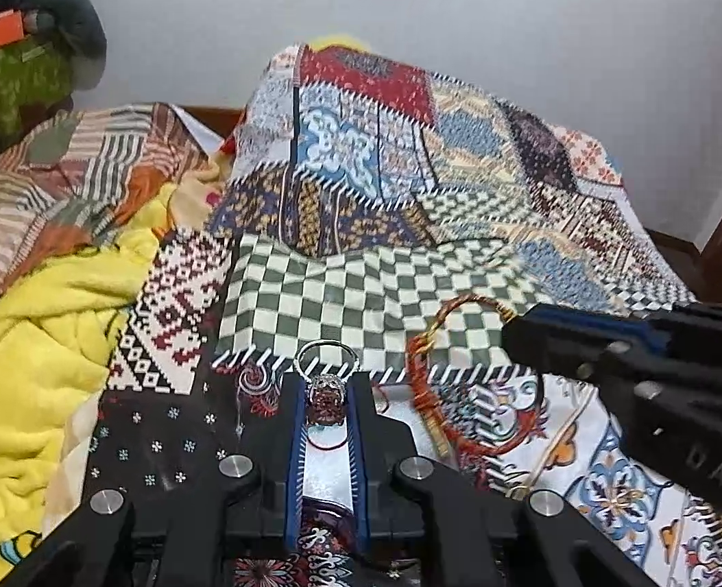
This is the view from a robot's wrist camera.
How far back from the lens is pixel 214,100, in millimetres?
It's 1358 mm away.

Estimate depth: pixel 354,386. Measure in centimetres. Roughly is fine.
About 11 cm from the camera.

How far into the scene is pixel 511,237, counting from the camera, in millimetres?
Approximately 435 mm.

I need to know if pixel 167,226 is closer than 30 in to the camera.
Yes

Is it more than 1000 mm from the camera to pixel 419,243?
No

